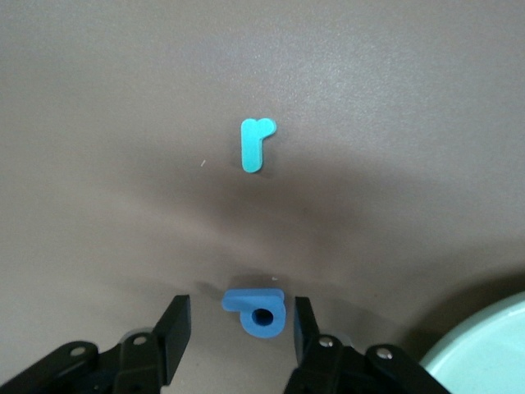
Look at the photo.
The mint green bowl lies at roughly 15.7cm from the camera.
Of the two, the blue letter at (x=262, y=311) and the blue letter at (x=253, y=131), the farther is the blue letter at (x=262, y=311).
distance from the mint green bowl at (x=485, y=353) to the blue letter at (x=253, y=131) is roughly 15.9cm
